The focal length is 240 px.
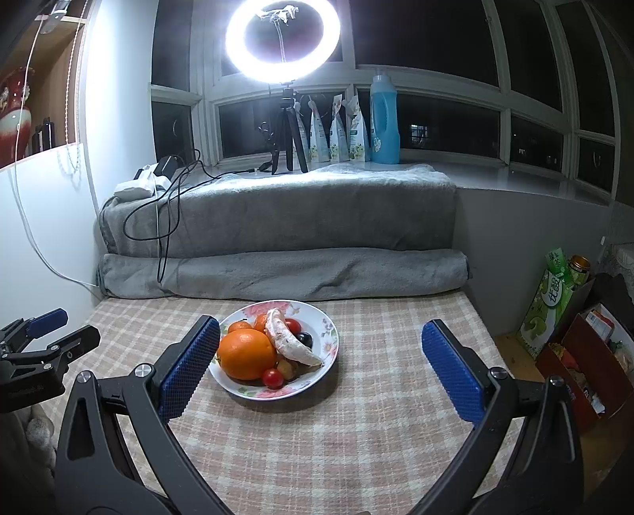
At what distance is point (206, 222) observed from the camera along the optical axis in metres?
0.435

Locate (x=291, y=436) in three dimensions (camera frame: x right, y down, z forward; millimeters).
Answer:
(-30, 201, 207)

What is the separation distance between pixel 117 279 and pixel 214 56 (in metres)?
1.104

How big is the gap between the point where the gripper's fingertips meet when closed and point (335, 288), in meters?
0.300

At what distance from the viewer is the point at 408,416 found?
0.702ft

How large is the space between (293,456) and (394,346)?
0.205 meters

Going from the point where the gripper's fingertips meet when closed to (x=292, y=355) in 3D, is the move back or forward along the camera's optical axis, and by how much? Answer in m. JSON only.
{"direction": "forward", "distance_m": 0.132}

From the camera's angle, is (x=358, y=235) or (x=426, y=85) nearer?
(x=358, y=235)

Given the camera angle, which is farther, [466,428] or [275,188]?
[275,188]

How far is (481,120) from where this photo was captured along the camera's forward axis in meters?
0.969

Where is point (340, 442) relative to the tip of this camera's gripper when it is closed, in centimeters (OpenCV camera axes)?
(2.1, 16.5, 6.7)

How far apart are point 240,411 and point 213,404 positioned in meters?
0.039

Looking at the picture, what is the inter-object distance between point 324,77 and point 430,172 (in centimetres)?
80.7

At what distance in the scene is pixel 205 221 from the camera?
433mm

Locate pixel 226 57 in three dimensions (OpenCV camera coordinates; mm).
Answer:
(-452, -939, 849)

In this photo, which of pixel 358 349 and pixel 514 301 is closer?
pixel 358 349

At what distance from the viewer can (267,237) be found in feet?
1.458

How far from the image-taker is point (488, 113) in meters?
0.939

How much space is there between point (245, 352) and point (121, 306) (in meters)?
0.402

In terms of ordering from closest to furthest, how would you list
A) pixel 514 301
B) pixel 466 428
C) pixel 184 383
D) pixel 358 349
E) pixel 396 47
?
pixel 184 383
pixel 466 428
pixel 358 349
pixel 514 301
pixel 396 47

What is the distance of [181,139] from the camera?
0.936 metres

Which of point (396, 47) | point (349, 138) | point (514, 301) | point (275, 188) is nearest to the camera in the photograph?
point (275, 188)

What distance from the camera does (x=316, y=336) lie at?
1.077 ft

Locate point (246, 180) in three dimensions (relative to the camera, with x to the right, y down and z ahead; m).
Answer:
(-0.142, -0.138, 0.451)

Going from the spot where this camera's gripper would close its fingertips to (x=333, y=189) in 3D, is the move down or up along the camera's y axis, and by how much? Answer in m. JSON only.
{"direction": "up", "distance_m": 0.139}

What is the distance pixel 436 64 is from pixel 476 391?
1.384 m

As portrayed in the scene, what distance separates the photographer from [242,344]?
0.255 meters
